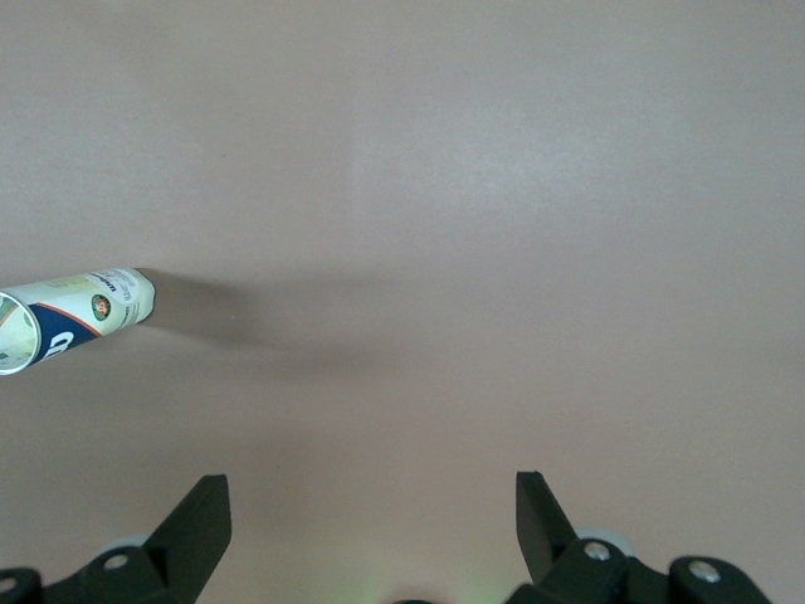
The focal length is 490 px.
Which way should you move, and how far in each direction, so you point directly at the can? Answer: 12.2 inches left; 0.6 inches up.
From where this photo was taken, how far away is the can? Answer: Roughly 17.2 inches.
